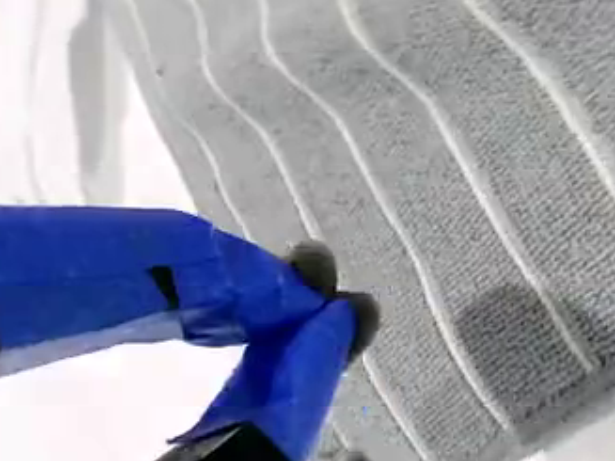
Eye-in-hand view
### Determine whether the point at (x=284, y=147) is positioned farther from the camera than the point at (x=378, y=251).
yes

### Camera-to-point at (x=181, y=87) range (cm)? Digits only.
26.4

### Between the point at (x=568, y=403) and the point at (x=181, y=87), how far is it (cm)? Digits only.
15.9

